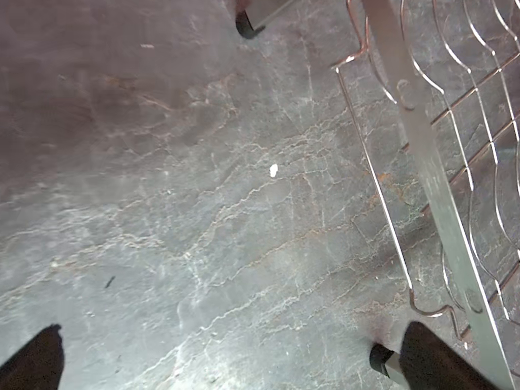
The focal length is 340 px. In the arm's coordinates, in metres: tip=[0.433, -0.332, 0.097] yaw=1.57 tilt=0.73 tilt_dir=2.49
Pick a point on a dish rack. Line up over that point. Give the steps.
Dish rack: pixel (502, 62)
Going straight down, the gripper lands at: (150, 270)
Offset right in the picture: about 0.345 m
Offset up in the picture: about 0.149 m
Picture right, in the arm's axes = (cos(yaw), sin(yaw)) = (cos(1.57), sin(1.57)) = (0.001, 1.000)
Picture up, in the arm's axes = (-sin(yaw), cos(yaw)) = (-1.000, 0.001)
Move = offset right * picture right + offset up * picture up = 0.345 * (0.001, 1.000) + 0.149 * (-1.000, 0.001) = (-0.149, 0.345) m
Goal = tip + move = (0.433, -0.332) + (-0.149, 0.345) = (0.284, 0.013) m
Length of the move = sqrt((-0.149)^2 + 0.345^2) = 0.376 m
Lined up to begin with (within 0.02 m)? 0.376 >= 0.02, so no
